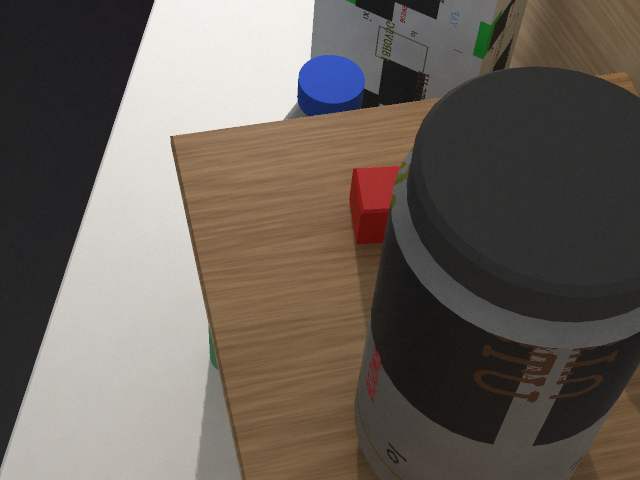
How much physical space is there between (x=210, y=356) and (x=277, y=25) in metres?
0.255

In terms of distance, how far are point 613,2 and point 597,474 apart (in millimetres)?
233

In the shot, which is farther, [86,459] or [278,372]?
[86,459]

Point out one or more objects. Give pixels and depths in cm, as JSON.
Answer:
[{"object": "jar", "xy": [506, 282], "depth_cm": 25.4}]

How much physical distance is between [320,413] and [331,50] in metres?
0.253

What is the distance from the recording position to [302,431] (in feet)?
1.255

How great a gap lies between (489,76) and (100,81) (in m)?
1.702

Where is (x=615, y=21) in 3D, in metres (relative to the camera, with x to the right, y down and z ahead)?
(0.137, -0.101, 0.510)

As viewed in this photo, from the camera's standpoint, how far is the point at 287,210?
438mm

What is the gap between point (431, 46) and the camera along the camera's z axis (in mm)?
543

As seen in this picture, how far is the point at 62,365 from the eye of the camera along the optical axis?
57.0 cm

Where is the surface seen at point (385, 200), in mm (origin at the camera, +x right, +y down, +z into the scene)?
(25, -15, 416)

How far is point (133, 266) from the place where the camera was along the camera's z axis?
0.609 m

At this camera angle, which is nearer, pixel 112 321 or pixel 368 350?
pixel 368 350

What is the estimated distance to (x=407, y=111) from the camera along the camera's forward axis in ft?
1.551

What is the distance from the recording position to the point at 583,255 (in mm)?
257

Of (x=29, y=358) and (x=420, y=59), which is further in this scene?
(x=29, y=358)

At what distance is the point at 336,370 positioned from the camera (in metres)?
0.397
